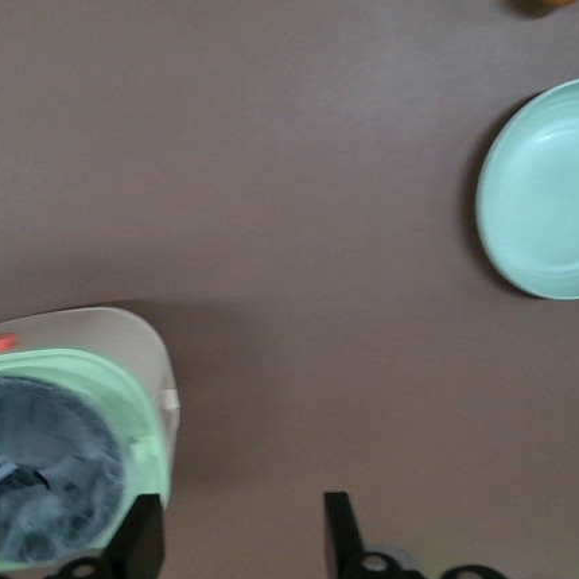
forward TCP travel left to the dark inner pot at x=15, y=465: 17.2 centimetres.
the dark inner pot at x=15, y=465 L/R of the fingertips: Left.
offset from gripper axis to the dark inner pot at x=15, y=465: Left 16.2 centimetres, down 6.1 centimetres.
